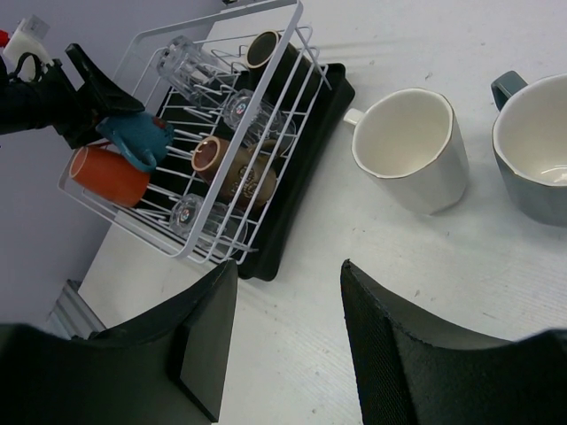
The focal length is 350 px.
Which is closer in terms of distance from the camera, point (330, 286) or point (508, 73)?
point (508, 73)

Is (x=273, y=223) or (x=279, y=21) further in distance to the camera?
(x=279, y=21)

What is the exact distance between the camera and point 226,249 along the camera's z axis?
1.287 feet

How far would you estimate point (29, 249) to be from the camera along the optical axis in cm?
67.0

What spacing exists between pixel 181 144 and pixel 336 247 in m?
0.34

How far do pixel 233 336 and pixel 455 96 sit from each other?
1.267 ft

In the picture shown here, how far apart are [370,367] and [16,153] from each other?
750 millimetres

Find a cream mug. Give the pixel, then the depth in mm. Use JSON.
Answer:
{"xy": [409, 159], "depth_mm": 324}

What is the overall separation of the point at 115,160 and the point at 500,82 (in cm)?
53.2

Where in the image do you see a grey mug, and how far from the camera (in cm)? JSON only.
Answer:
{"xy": [536, 150], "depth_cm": 26.7}

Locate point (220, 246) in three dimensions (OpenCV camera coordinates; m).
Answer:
(-0.078, 0.032, 0.388)

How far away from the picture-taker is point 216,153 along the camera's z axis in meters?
0.35

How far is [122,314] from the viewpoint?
23.51 inches

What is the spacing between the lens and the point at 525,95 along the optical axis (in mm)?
231

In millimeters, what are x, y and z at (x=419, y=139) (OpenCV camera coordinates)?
(113, -69, 305)

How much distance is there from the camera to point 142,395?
59mm

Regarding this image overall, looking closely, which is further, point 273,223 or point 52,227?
point 52,227

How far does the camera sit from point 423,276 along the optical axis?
1.096 ft

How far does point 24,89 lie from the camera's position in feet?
1.39
